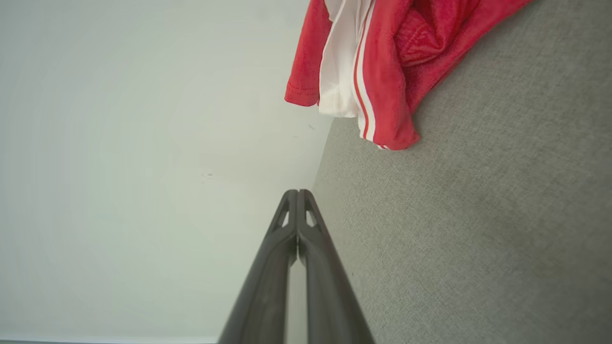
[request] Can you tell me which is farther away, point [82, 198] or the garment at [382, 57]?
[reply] point [82, 198]
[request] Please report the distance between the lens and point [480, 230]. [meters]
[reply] 0.136 meters
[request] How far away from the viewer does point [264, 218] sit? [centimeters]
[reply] 71.8 centimeters
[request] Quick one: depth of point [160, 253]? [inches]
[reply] 28.2 inches
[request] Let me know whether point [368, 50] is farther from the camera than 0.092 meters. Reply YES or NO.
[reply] YES
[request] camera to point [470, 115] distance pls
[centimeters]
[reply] 14.9 centimeters
